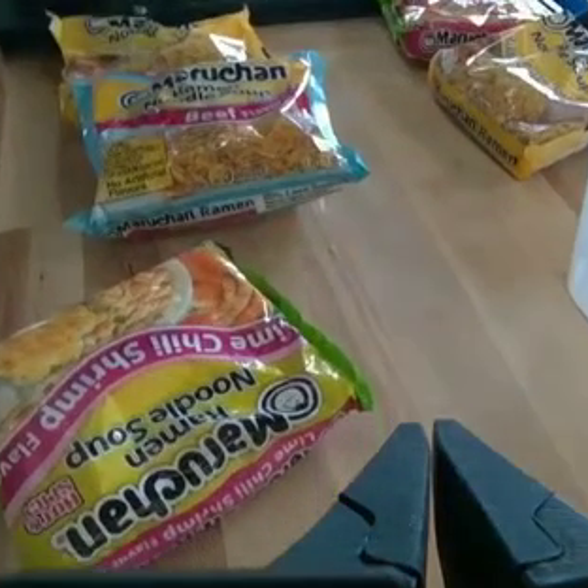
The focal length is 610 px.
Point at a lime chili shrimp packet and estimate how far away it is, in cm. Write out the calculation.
Position in the image: (151, 402)
Edge pixels: (79, 305), (219, 516)
Apparent size = √((219 - 79)² + (516 - 305)²) = 253 px
Actual size ≈ 9.7 cm
Depth = focal length · actual size / apparent size = 610 · 9.7 / 253 = 23.4 cm
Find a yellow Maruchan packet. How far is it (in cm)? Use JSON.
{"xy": [534, 83], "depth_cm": 36.9}
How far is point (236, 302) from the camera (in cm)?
25.1
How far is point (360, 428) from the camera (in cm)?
25.0
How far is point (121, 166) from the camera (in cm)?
29.7
